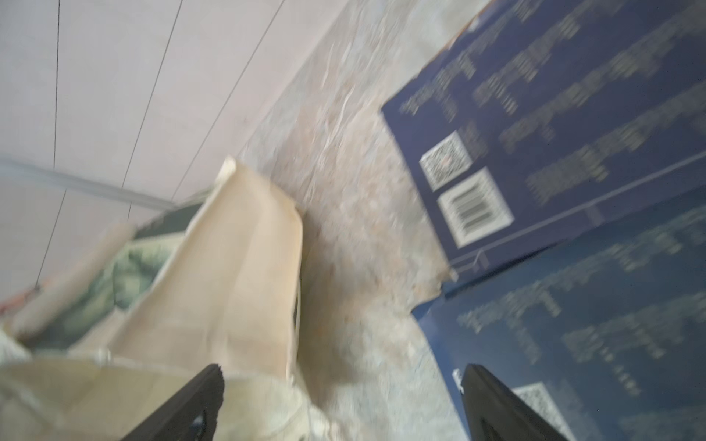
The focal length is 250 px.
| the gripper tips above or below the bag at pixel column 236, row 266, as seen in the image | below |
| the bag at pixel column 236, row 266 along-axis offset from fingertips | 13 centimeters |
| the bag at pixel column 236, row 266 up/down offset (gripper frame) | 4 centimeters down |
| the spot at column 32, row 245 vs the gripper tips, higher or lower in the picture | higher |
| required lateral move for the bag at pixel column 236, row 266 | left |
